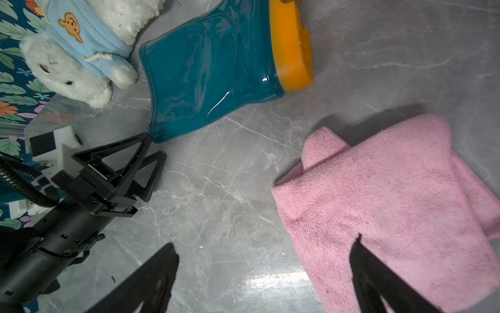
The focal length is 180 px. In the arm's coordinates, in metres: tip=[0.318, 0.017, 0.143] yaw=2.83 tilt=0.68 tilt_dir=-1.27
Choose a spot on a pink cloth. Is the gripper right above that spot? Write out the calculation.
Pink cloth: at (396, 189)
Spot straight below the gripper: (296, 211)
Gap right in the picture ≈ 0.092 m
Gap up in the picture ≈ 0.025 m
Picture right, in the arm's axes = (cos(yaw), sin(yaw)) = (cos(2.83), sin(2.83)) = (-0.952, 0.307)
Picture up, in the arm's axes = (-sin(yaw), cos(yaw)) = (-0.307, -0.952)
Move = gap right · picture right + gap up · picture up = 0.092 · (-0.952, 0.307) + 0.025 · (-0.307, -0.952) = (-0.095, 0.004) m
New position = tip + move = (0.318, 0.017) + (-0.095, 0.004) = (0.223, 0.021) m
Length of the move = √((-0.095)² + 0.004²) = 0.095 m
Lined up (within 0.02 m)? 0.095 ≥ 0.02, so no
